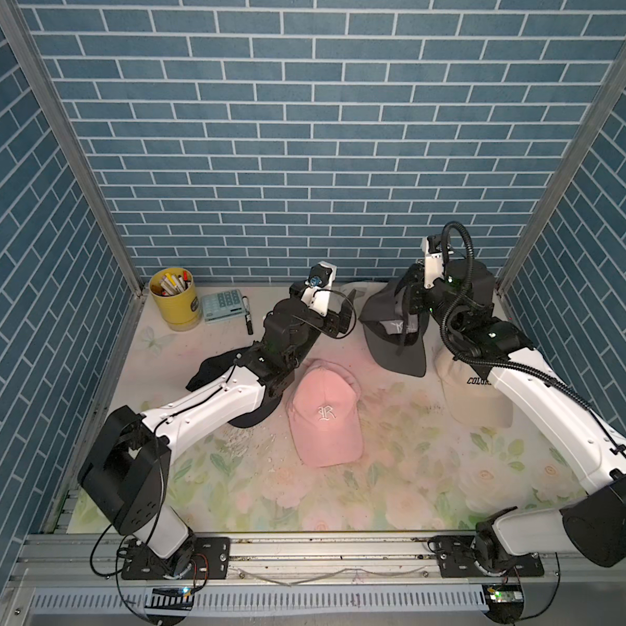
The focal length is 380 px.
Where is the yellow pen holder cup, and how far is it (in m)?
(176, 298), 1.003 m
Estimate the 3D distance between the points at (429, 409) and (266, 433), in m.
0.411
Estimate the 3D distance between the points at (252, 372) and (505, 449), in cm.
67.1
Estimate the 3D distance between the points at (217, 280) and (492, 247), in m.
0.866
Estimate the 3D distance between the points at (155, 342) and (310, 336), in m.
0.613
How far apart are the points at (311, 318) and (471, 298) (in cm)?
26.4
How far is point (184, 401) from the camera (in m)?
0.509
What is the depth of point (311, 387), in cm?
92.5
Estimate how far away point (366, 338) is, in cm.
95.0
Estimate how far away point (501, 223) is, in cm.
109.5
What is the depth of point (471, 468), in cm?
88.0
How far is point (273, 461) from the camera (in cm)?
87.6
